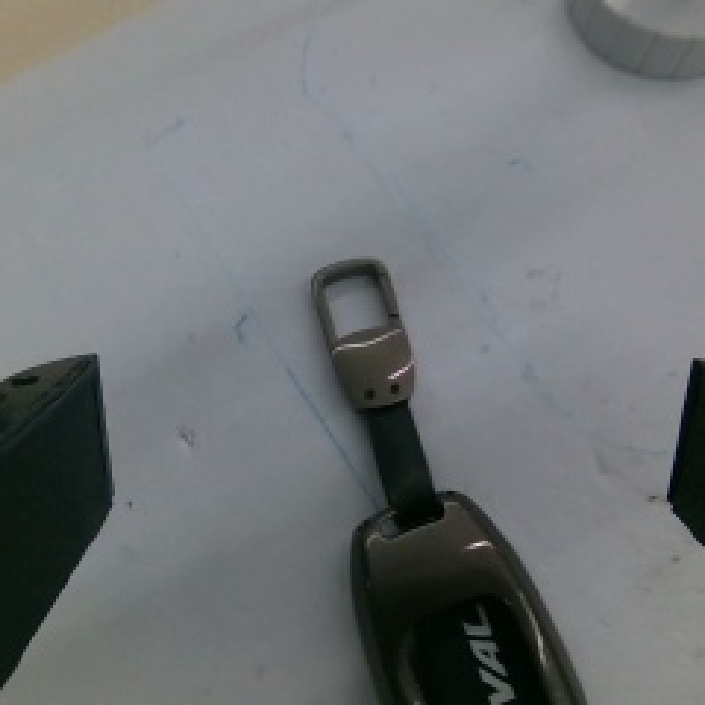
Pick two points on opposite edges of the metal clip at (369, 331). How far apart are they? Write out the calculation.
Real size ~ 2.0 cm
Endpoints: (327, 345), (400, 322)
Size in the image = sqrt((400 - 327)**2 + (345 - 322)**2) = 77 px
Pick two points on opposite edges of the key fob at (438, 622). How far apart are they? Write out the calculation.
Real size ~ 3.9 cm
Endpoints: (364, 647), (534, 590)
Size in the image = sqrt((534 - 364)**2 + (647 - 590)**2) = 179 px
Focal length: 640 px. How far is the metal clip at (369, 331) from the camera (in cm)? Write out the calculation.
Depth = focal length * real size / size in the image = 640 * 2.0 / 77 = 16.6 cm
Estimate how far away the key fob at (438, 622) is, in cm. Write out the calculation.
Depth = focal length * real size / size in the image = 640 * 3.9 / 179 = 13.9 cm
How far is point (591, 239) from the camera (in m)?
0.176
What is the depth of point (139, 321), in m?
0.176
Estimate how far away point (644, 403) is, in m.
0.161
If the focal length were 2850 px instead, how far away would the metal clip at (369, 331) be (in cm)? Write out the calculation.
Depth = focal length * real size / size in the image = 2850 * 2.0 / 77 = 74.0 cm
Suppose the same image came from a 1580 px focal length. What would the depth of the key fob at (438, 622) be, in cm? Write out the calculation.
Depth = focal length * real size / size in the image = 1580 * 3.9 / 179 = 34.4 cm
